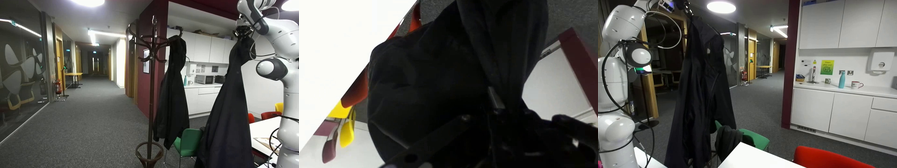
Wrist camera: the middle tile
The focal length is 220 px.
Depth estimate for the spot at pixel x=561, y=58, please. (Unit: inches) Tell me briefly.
The spot at pixel x=561, y=58 lies at roughly 83.7 in from the camera.
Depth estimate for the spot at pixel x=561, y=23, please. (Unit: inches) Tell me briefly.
The spot at pixel x=561, y=23 lies at roughly 82.8 in from the camera.
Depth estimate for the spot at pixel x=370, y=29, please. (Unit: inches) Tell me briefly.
The spot at pixel x=370, y=29 lies at roughly 46.2 in from the camera.
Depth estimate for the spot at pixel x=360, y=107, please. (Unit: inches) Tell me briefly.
The spot at pixel x=360, y=107 lies at roughly 125.7 in from the camera.
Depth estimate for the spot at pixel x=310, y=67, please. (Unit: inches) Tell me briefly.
The spot at pixel x=310, y=67 lies at roughly 55.0 in from the camera.
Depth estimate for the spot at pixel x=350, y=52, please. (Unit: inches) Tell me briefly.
The spot at pixel x=350, y=52 lies at roughly 51.4 in from the camera.
